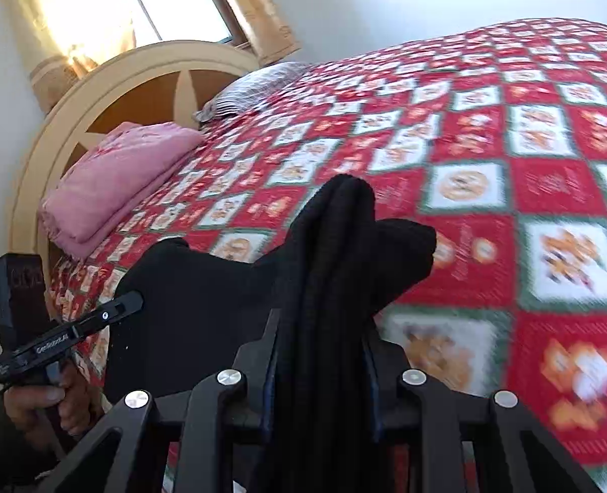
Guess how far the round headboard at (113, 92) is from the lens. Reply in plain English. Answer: 103.7 centimeters from the camera.
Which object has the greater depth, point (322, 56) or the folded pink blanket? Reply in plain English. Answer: Point (322, 56).
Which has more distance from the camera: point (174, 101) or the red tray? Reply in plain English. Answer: I don't see a red tray.
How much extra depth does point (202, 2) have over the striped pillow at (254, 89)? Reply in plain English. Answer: 20.9 centimeters behind.
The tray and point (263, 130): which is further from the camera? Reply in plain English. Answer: I don't see the tray anywhere in the frame.
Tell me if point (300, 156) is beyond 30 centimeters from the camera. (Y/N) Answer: Y
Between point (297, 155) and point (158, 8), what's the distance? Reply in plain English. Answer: Somewhere around 161.9 centimeters.
